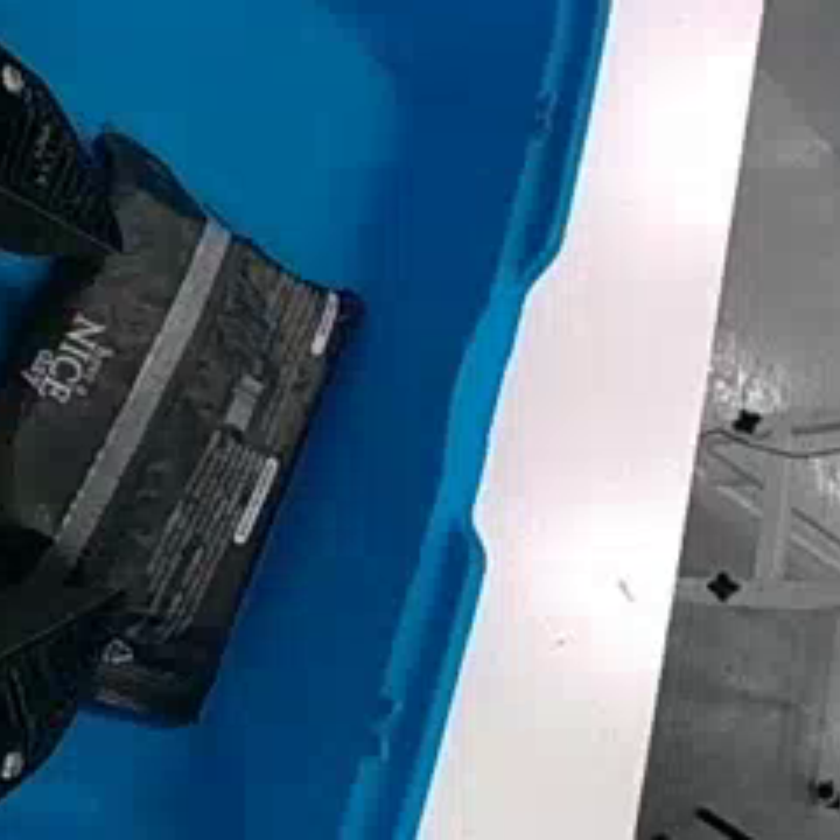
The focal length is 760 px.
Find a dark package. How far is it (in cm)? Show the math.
Location: (145, 418)
Opposite edges: (13, 374), (273, 497)
Apparent size = √((273 − 13)² + (497 − 374)²) = 288 px
Real size ≈ 7.2 cm
Distance = focal length × real size / apparent size = 760 × 7.2 / 288 = 19.0 cm
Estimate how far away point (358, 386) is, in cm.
23.4
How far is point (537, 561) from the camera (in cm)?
30.3
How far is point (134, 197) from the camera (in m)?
0.196
